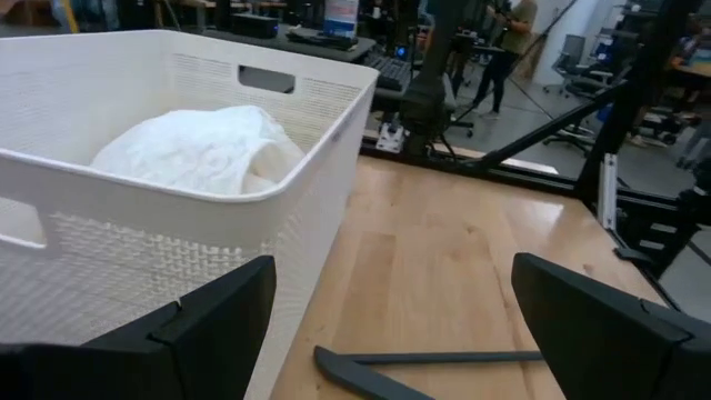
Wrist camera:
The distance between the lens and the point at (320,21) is 1.246 meters.
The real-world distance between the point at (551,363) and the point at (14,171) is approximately 0.201 meters.
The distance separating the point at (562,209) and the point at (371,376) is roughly 0.572 meters.
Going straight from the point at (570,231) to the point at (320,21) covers 1.050 meters.
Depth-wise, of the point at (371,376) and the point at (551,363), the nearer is the point at (551,363).
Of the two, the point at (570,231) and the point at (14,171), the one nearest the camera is the point at (14,171).
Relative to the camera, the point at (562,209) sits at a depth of 0.709 meters.
